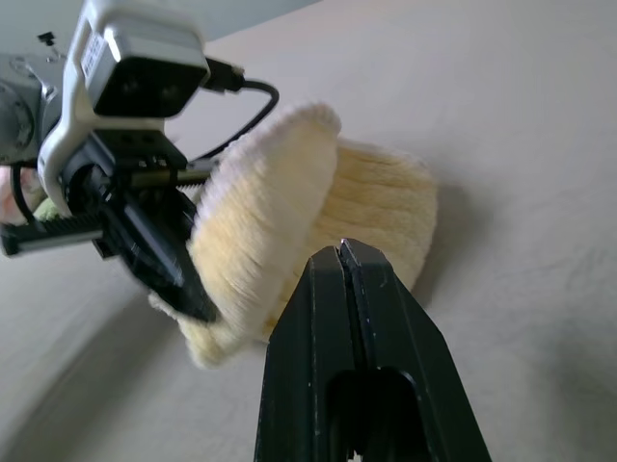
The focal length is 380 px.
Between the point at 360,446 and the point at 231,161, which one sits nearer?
the point at 360,446

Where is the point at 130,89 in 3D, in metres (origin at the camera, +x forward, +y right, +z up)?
(0.154, -0.071, 0.058)

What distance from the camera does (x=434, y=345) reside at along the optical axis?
0.06 m

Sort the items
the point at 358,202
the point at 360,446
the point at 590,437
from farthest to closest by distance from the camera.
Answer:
the point at 358,202 > the point at 590,437 > the point at 360,446

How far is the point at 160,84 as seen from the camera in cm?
15.8

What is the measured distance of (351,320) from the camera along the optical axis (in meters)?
0.07

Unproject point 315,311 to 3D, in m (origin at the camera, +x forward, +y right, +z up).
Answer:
(0.066, 0.002, -0.014)

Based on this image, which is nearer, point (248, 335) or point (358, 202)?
point (248, 335)

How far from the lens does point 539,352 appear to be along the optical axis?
14.1 centimetres

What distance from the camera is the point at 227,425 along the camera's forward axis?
0.17m

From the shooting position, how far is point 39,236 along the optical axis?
154 mm

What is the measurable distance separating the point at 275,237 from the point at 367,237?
0.06 metres

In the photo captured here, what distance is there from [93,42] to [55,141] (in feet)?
0.18

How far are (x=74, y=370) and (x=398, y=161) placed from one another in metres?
0.25

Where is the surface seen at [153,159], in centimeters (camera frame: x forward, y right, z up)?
(18.0, -7.1, 3.4)

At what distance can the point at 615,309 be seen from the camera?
0.14m

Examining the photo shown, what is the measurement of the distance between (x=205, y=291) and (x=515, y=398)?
4.58 inches

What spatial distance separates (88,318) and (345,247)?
27.0cm

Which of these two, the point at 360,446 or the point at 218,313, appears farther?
the point at 218,313

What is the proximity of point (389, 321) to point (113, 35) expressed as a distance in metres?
0.14

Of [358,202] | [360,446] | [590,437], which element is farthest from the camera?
[358,202]

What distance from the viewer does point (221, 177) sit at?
14.3cm

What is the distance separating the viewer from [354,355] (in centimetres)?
6.0
